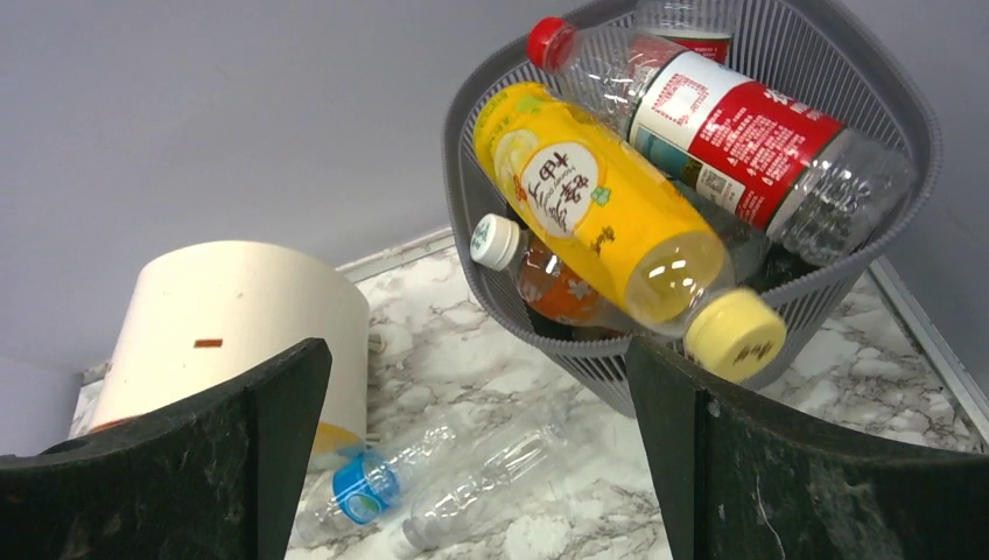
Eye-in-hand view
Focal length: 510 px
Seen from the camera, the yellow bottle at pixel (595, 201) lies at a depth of 218 millimeters.
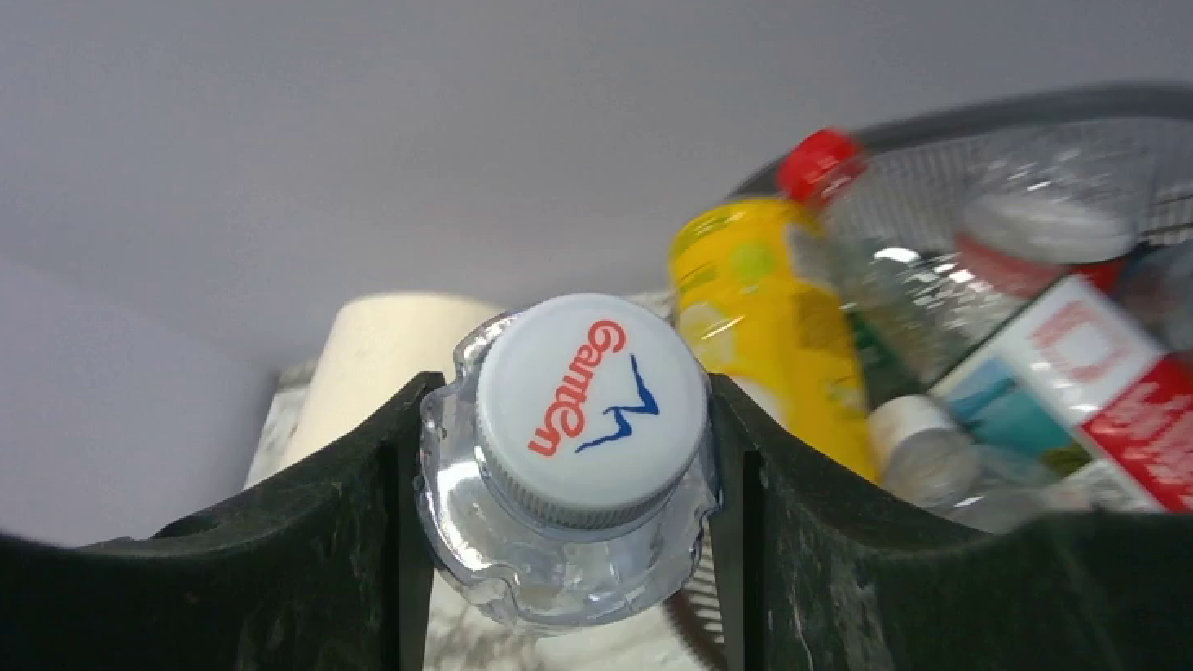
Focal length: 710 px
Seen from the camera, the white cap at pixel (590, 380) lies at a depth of 109 millimeters.
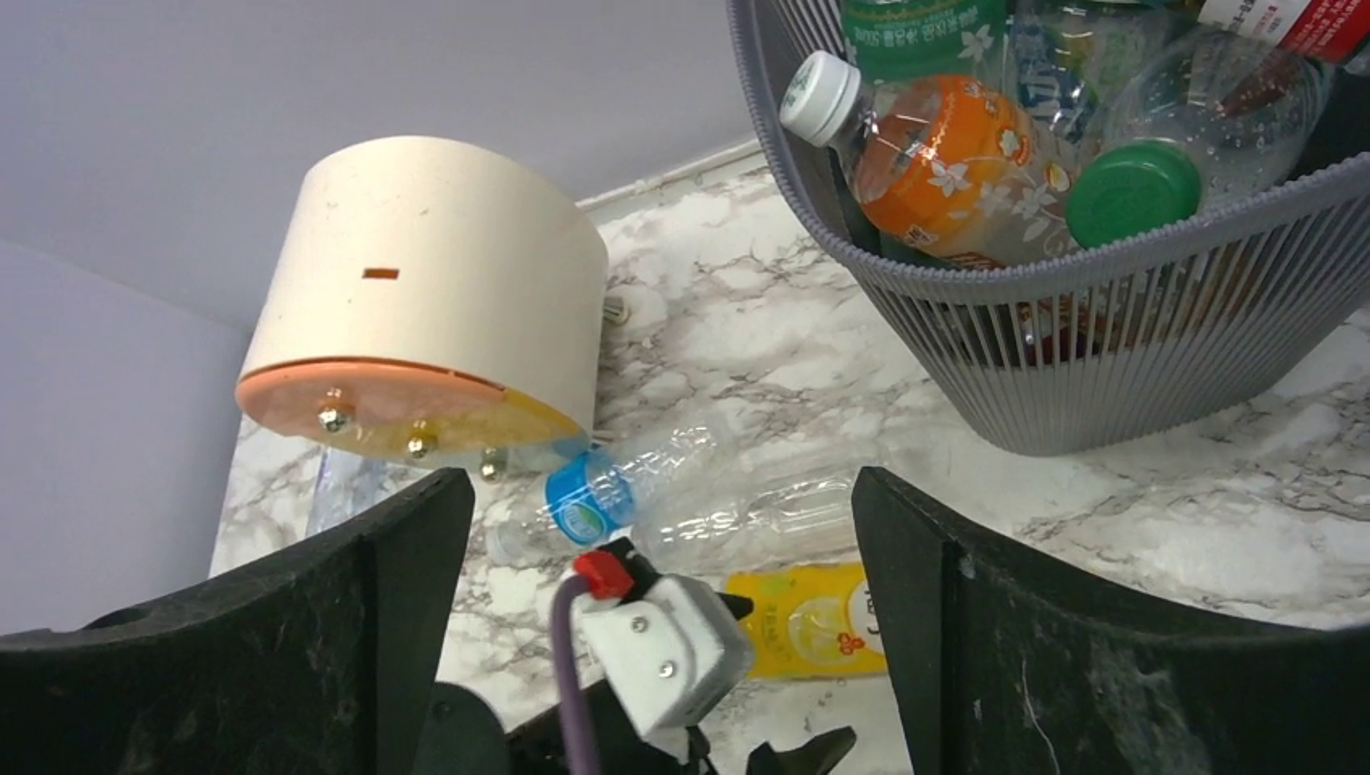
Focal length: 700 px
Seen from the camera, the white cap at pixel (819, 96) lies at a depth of 248 millimeters.
